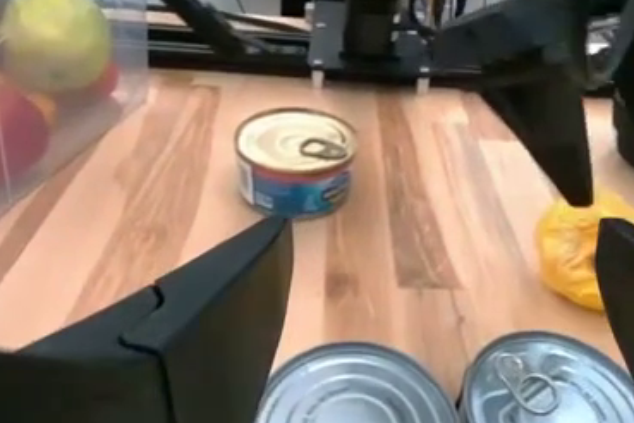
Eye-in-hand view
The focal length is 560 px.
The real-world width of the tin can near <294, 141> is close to 3 inches.
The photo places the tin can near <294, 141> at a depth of 15 inches.
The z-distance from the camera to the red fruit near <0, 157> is 13 inches.
